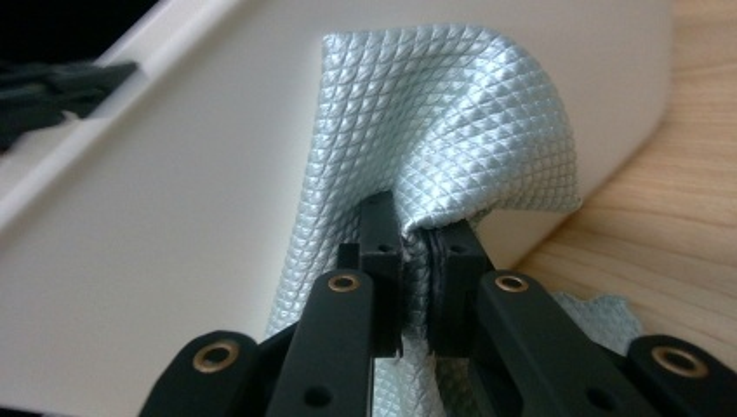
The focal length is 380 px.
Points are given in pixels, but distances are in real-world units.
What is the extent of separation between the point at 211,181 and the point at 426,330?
63 mm

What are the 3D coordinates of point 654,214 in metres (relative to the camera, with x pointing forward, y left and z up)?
(0.150, -0.115, -0.003)

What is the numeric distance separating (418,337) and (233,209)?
5.6cm

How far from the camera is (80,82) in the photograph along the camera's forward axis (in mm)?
191

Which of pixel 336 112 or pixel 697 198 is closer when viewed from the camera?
pixel 336 112

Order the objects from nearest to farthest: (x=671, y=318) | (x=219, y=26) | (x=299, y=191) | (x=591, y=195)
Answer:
1. (x=219, y=26)
2. (x=299, y=191)
3. (x=671, y=318)
4. (x=591, y=195)

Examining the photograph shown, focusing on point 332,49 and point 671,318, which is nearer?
point 332,49

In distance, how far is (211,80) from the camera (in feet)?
0.269

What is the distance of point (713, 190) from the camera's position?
0.471ft

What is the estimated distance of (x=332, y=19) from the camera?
8.4 cm

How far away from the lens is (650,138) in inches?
6.63

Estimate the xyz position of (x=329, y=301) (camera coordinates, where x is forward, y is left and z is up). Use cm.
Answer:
(6.7, 0.7, -1.7)

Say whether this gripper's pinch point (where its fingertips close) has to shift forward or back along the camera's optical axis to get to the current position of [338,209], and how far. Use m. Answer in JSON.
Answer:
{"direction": "back", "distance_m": 0.018}

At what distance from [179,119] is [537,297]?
82 millimetres

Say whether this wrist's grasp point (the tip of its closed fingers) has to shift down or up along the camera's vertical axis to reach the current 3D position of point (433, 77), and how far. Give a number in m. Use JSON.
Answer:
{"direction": "up", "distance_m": 0.036}

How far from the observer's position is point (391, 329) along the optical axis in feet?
0.266

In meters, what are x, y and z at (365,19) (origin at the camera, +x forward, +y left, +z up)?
(0.088, 0.000, 0.044)

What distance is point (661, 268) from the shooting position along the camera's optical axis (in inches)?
5.45

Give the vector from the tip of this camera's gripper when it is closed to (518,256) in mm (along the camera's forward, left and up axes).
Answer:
(53, -57, -15)

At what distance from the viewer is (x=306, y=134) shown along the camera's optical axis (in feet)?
0.304

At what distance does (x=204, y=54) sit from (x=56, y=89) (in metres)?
0.167

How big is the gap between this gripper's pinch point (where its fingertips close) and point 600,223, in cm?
10.2

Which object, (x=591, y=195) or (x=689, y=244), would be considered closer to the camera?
(x=689, y=244)

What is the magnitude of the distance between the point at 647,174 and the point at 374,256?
14.7 centimetres

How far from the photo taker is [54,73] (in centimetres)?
19.8

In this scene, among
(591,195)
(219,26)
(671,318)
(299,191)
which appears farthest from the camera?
(591,195)

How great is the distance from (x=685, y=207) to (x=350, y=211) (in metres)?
0.137
